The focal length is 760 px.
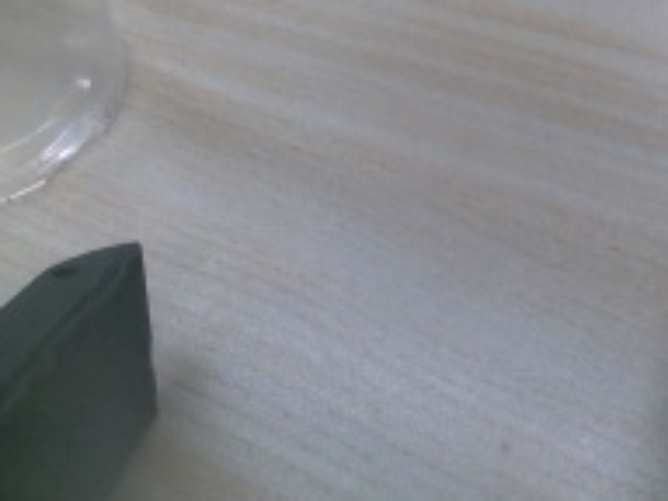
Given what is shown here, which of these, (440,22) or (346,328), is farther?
(440,22)

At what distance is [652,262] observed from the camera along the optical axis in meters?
0.11

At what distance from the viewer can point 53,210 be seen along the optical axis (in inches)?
4.78

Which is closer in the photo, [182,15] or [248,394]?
[248,394]

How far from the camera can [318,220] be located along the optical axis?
118 mm

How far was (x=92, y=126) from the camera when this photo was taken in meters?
0.13

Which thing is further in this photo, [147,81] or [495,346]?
[147,81]

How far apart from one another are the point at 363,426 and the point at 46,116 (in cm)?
6.9

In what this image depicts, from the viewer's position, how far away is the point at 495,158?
0.401 feet

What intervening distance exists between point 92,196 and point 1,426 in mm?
65

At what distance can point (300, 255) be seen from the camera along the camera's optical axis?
0.379 ft

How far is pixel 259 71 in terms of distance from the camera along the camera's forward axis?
0.13m

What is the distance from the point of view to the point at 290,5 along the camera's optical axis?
14.0cm

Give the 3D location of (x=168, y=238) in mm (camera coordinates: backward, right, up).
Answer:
(-118, -25, 2)

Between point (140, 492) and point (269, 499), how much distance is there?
0.02 m

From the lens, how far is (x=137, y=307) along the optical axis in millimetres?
89

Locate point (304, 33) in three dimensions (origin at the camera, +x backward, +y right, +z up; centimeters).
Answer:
(-13.6, -0.5, 3.9)

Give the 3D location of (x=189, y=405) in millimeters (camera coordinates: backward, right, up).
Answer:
(-106, -20, -21)

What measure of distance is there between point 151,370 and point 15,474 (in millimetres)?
41

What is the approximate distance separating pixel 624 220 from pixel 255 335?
59 mm
